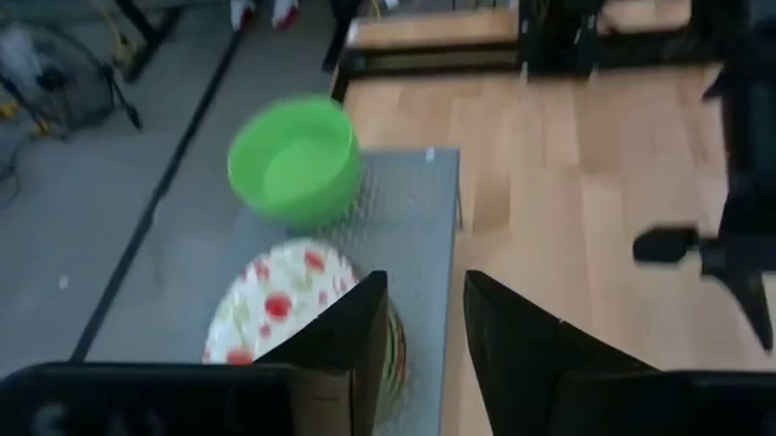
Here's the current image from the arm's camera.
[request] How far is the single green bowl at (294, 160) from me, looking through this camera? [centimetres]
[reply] 41
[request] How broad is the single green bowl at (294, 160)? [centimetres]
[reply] 13
